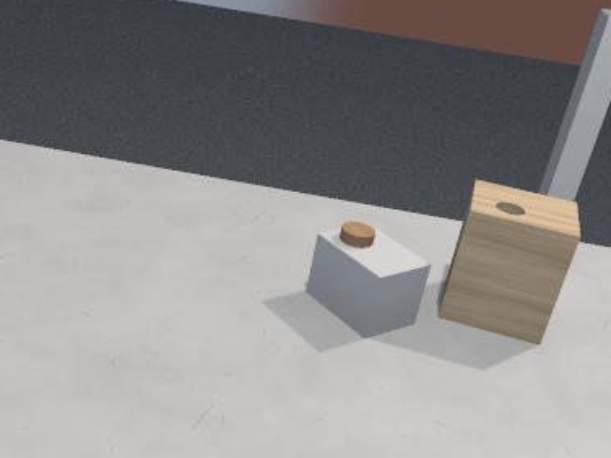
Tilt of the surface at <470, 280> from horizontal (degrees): 90
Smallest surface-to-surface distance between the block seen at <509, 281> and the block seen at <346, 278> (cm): 2.1
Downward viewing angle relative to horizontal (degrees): 26
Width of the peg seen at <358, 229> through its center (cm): 2.2
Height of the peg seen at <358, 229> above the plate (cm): 0.8
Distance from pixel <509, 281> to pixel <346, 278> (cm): 10.4
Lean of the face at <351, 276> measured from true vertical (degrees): 0
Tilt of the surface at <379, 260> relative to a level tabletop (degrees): 0
